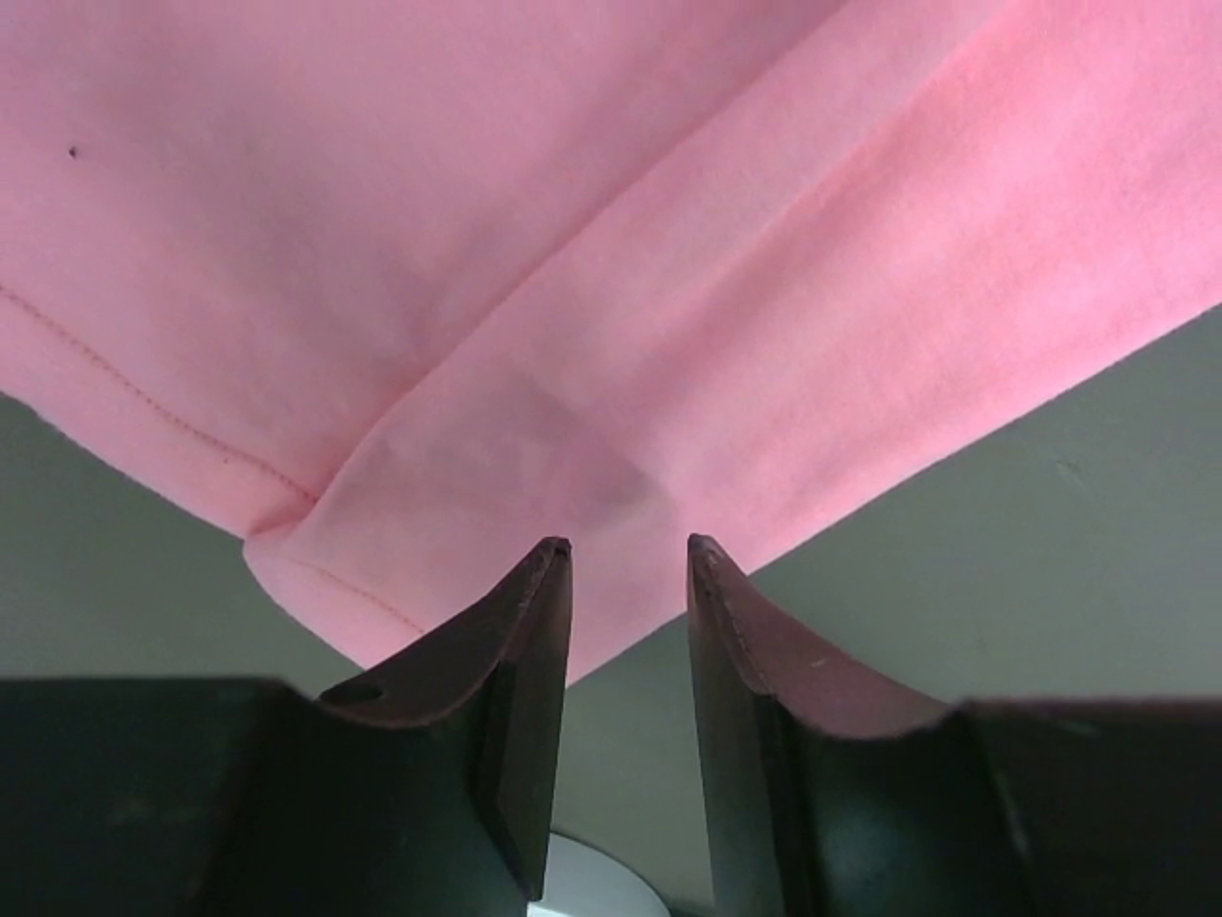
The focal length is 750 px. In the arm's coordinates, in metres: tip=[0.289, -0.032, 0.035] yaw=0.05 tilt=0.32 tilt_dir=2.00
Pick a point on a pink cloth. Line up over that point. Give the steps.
Pink cloth: at (422, 287)
Where the gripper would land: (638, 493)
Gap right in the picture ≈ -0.042 m
Gap up in the picture ≈ 0.048 m
Picture right, in the arm's axes = (cos(yaw), sin(yaw)) = (cos(0.05), sin(0.05)) = (0.999, 0.050)
Picture up, in the arm's axes = (-sin(yaw), cos(yaw)) = (-0.050, 0.999)
Move = gap right × picture right + gap up × picture up = -0.042 × (0.999, 0.050) + 0.048 × (-0.050, 0.999) = (-0.044, 0.046) m
New position = tip + move = (0.289, -0.032) + (-0.044, 0.046) = (0.245, 0.014) m
Distance to move = √((-0.044)² + 0.046²) = 0.064 m
Lined up to begin with (within 0.02 m)? 0.064 ≥ 0.02, so no
